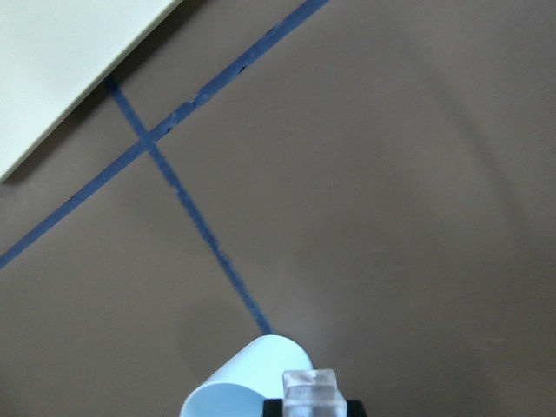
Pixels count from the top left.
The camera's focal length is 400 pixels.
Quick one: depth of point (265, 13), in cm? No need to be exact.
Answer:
around 27cm
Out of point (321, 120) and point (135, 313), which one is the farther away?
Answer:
point (135, 313)
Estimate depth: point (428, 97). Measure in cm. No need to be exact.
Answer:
around 25cm
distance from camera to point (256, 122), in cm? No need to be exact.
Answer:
around 29cm
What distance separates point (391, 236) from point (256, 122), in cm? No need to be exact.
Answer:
around 12cm
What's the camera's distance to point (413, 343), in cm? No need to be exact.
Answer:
around 28cm
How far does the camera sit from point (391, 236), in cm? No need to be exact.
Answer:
around 27cm
